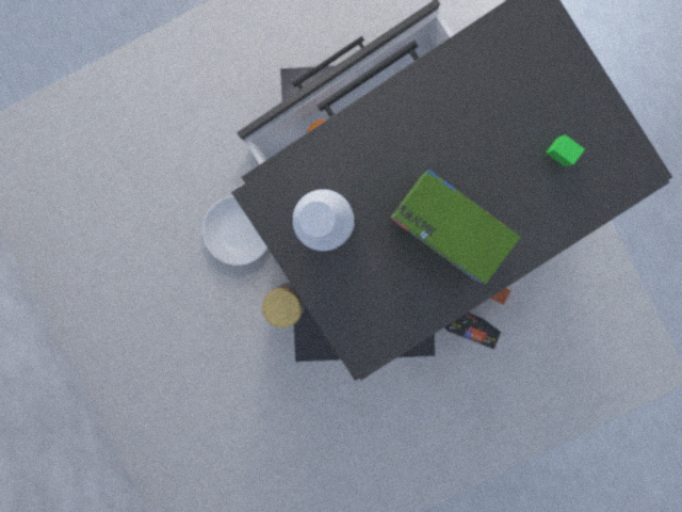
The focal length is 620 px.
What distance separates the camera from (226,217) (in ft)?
4.06

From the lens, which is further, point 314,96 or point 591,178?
point 314,96

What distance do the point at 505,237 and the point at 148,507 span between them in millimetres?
991

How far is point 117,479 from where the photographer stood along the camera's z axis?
1.23 metres

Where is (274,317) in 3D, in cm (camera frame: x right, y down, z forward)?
(-12.2, 11.3, 113.6)

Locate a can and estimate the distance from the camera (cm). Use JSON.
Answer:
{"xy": [282, 306], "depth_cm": 113.5}

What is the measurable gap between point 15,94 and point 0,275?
1.16 m

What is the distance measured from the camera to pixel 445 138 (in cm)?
74.0

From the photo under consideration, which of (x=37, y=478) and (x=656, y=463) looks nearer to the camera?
(x=37, y=478)

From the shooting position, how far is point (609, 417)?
123.9cm

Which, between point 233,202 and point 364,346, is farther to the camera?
point 233,202

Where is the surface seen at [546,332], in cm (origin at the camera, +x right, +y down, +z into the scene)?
(40.9, 15.2, 123.4)

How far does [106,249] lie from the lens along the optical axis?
1251 mm

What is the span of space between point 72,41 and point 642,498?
2.44m

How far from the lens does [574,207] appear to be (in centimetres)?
74.0

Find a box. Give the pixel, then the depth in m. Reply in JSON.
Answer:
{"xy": [455, 227], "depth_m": 0.669}

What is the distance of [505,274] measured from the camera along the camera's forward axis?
0.75m

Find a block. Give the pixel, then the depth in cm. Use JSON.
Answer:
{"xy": [565, 150], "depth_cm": 70.8}

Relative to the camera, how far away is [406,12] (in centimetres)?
121.3

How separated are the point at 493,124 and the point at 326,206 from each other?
316mm
